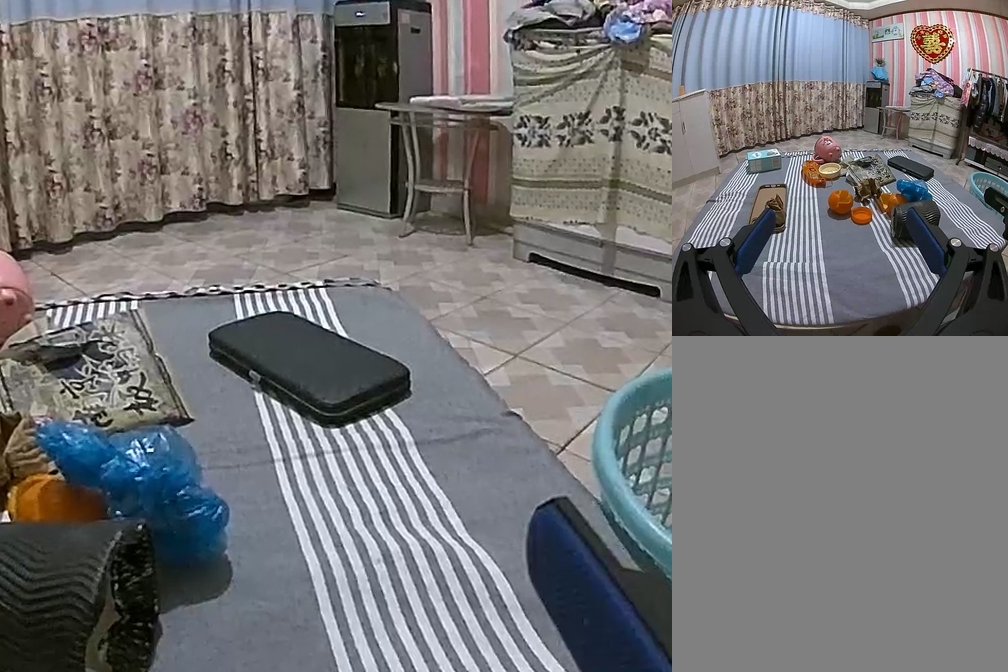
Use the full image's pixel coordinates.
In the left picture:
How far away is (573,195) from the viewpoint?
2132mm

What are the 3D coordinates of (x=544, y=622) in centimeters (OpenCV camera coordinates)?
(9.3, 12.3, 25.5)

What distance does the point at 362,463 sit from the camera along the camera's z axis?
0.375 metres

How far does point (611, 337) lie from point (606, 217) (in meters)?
0.534

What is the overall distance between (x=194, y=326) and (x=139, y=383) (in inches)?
5.84

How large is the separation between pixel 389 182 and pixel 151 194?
1086 millimetres

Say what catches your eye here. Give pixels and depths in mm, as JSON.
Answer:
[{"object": "black case", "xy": [309, 366], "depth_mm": 460}, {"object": "ribbed matt black sleeve", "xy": [63, 601], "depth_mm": 194}, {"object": "crinkly blue plastic bag", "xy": [145, 463], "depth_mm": 268}]

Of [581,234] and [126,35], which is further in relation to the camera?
[126,35]

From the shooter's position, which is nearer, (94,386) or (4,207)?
(94,386)

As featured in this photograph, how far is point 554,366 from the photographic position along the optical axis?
5.175ft

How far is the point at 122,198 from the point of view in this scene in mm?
2671

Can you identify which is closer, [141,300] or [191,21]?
[141,300]

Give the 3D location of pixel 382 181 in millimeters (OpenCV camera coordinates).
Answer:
(225, -715, 2982)

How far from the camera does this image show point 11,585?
19.6cm

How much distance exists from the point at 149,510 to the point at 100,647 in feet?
0.223

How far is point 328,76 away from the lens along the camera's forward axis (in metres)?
3.082

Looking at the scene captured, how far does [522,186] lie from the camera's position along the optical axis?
2292mm

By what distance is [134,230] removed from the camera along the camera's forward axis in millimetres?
2791
